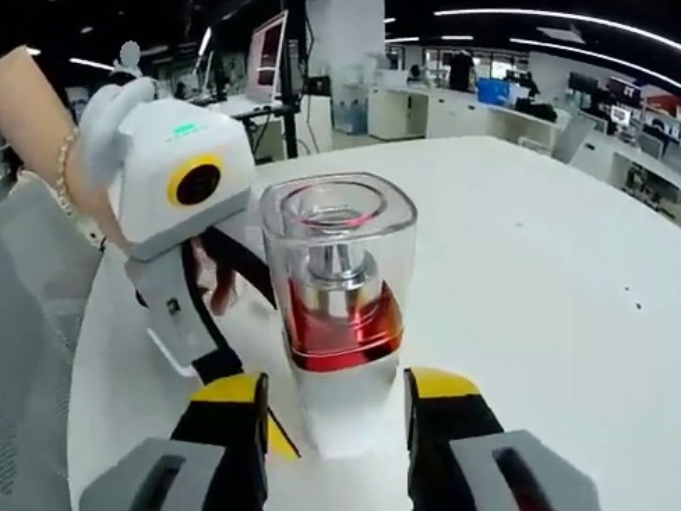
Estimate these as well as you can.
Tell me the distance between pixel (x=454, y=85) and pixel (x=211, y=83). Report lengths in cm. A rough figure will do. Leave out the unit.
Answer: 380
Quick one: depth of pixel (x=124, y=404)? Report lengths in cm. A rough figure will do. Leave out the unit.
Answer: 17
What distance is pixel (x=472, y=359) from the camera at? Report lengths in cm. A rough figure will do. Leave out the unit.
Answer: 22
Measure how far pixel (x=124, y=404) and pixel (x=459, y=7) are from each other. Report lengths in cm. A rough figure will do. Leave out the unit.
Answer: 606
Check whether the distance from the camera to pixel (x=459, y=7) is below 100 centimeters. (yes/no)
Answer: No
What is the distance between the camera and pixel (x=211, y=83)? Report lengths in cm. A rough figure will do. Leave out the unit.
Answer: 132
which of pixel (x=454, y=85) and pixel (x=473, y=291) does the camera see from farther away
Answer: pixel (x=454, y=85)
